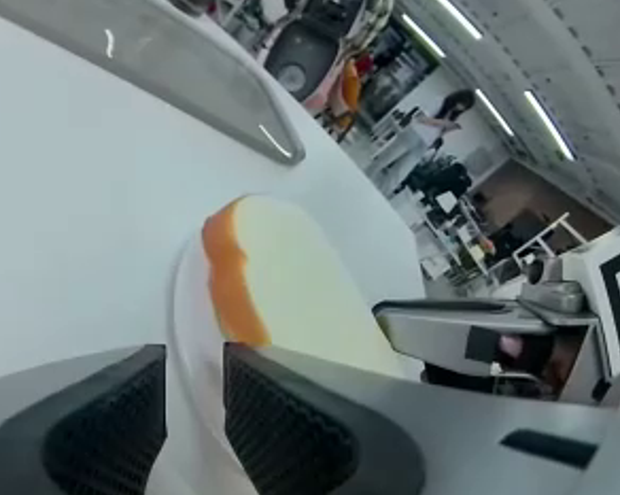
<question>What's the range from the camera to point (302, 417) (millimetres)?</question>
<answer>80 millimeters</answer>
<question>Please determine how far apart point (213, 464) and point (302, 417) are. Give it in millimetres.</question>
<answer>58 millimeters</answer>
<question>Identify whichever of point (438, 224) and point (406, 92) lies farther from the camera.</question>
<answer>point (406, 92)</answer>
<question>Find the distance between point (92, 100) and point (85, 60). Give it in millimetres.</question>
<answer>49 millimeters</answer>
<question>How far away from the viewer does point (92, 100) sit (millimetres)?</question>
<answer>151 millimeters</answer>
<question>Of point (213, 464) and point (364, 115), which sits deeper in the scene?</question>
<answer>point (364, 115)</answer>
